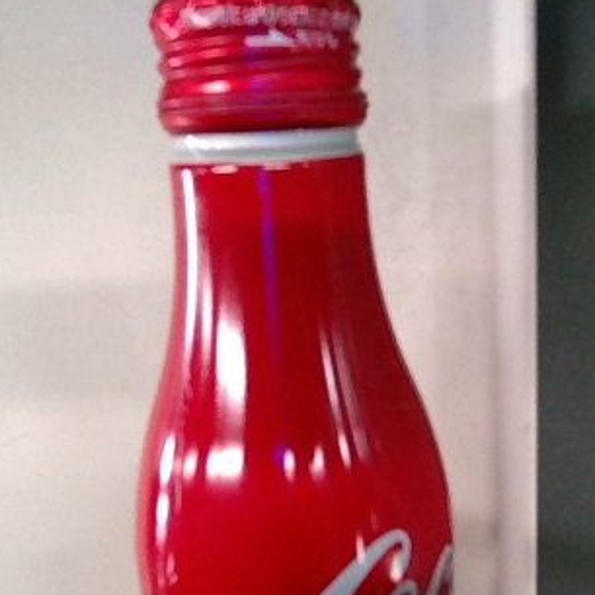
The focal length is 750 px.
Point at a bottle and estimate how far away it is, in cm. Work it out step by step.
Position in the image: (295, 553)
Opposite edges: (153, 414), (426, 414)
Apparent span = 426 - 153 = 273 px
True span: about 4.0 cm
Depth = focal length * true span / apparent span = 750 * 4.0 / 273 = 11.0 cm
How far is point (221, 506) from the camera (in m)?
0.10
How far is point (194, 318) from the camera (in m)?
0.10
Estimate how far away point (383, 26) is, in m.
0.18
